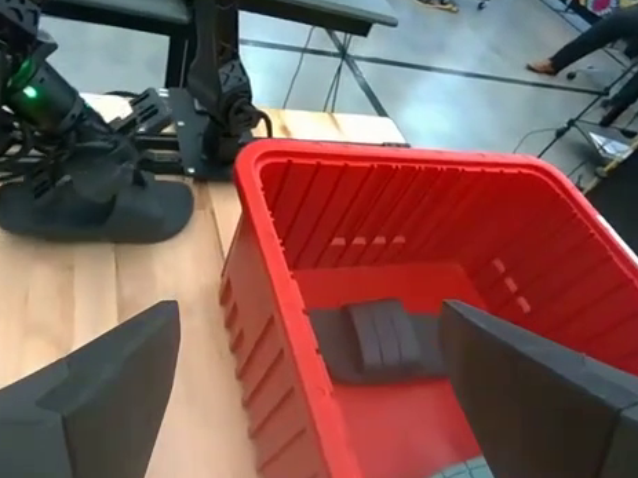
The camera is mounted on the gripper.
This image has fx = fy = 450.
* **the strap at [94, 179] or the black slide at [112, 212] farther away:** The black slide
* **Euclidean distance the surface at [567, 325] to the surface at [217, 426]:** 0.437 meters
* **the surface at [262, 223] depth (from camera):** 0.375 meters
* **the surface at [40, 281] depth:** 0.471 meters
